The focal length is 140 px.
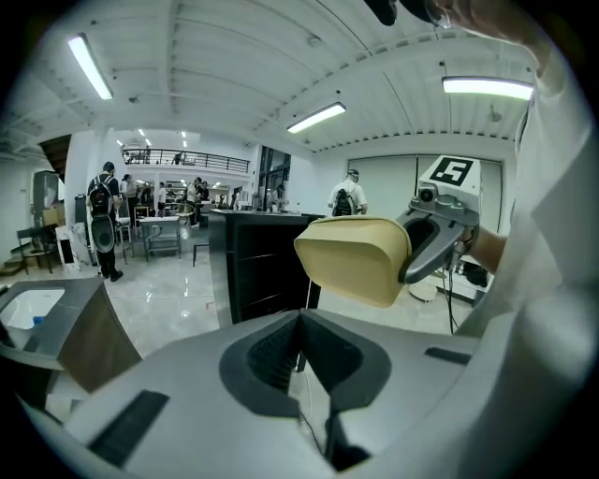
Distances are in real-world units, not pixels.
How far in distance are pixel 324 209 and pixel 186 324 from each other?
3807mm

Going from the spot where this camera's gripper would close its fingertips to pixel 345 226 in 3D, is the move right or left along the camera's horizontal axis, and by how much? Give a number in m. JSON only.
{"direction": "right", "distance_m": 0.043}

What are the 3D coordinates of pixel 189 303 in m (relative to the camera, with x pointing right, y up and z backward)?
(-1.286, -0.748, -1.319)

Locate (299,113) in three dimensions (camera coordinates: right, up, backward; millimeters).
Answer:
(-16, 2369, -2133)

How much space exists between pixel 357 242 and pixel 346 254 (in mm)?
23

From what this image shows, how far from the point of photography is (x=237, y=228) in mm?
392

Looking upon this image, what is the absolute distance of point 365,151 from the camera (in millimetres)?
2888

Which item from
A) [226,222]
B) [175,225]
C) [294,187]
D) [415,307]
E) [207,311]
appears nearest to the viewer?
[226,222]

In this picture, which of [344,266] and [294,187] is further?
[294,187]

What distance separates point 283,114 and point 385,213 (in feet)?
9.761

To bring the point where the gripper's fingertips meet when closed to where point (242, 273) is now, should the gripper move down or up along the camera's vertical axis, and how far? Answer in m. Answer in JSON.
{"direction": "down", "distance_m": 0.087}

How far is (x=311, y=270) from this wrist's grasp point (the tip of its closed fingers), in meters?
0.112

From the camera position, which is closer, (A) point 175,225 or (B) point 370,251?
(B) point 370,251

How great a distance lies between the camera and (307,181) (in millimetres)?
4290

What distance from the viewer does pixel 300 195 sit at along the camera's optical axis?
14.870 feet

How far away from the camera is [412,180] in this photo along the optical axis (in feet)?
7.844

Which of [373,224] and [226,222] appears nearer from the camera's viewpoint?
[373,224]

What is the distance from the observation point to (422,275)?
0.116m

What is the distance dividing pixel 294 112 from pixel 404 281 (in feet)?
10.280

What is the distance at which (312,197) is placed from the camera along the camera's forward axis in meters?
4.218

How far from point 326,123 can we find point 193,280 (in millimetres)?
3744

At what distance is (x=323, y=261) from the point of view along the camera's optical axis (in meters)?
0.190

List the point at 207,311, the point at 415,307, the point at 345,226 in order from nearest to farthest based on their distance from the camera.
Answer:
the point at 345,226
the point at 207,311
the point at 415,307

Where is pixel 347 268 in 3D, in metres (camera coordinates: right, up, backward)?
(0.057, -0.035, -0.162)

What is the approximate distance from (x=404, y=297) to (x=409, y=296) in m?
0.152

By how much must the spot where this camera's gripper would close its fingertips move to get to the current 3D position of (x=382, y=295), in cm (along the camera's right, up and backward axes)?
(8.5, -1.0, -3.1)

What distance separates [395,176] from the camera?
103.63 inches
